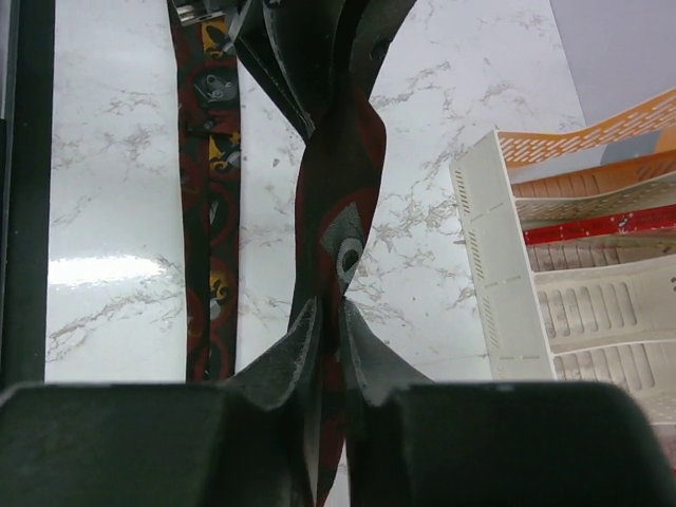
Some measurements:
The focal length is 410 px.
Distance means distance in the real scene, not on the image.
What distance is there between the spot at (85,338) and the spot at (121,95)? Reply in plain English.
The distance is about 24.9 cm.

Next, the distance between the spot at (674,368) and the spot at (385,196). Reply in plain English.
I'd say 42.5 cm.

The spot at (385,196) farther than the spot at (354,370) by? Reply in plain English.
Just about 40.4 cm.

